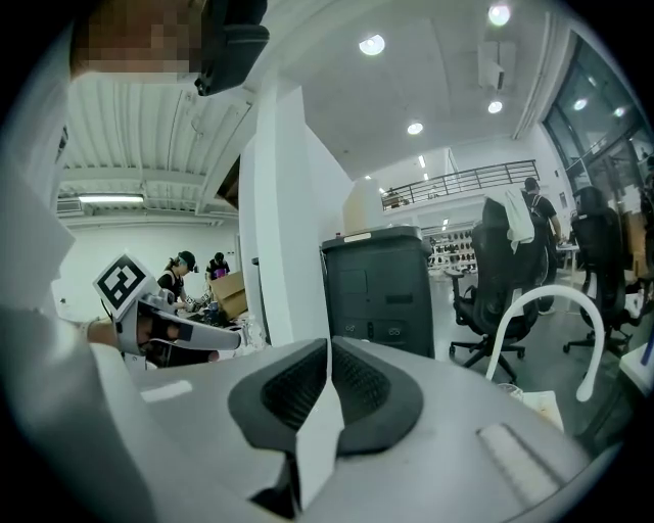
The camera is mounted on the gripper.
Q: Which of the surface at (449, 182) and the surface at (316, 253) is the camera farther from? Answer in a sentence.
A: It's the surface at (449, 182).
Q: Which of the surface at (423, 258) and the surface at (364, 214) is the camera farther from? Answer in a sentence.
A: It's the surface at (364, 214).
Q: Which of the surface at (371, 327) and the surface at (454, 151) is the camera farther from? Answer in a sentence.
A: It's the surface at (454, 151).
